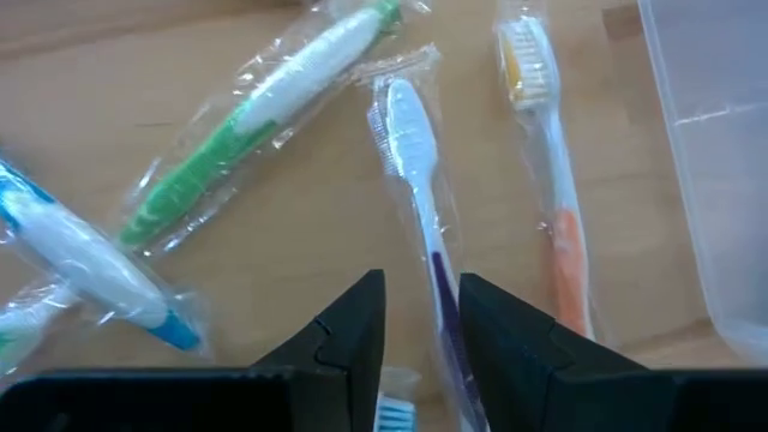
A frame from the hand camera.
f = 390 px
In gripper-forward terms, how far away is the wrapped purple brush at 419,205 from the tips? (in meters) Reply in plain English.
Along where the gripper points, the separation between its tips and the wrapped purple brush at 419,205 is 0.034 m.
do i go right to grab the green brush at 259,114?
no
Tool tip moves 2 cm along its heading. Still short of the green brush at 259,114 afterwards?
yes
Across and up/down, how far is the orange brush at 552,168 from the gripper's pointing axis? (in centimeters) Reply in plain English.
The sideways and vertical offset from the gripper's axis to the orange brush at 552,168 is 5.2 cm right and 2.3 cm up.
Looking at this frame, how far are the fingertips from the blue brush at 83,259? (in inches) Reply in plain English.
The gap between the jaw tips and the blue brush at 83,259 is about 4.5 in.
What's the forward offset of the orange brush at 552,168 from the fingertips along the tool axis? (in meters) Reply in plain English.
Ignoring sideways offset, the orange brush at 552,168 is ahead of the fingertips along the approach axis by 0.047 m.
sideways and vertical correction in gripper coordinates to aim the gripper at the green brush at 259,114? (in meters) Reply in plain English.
Aligning the claw with the green brush at 259,114 in the gripper's own frame takes 0.053 m left and 0.044 m up.
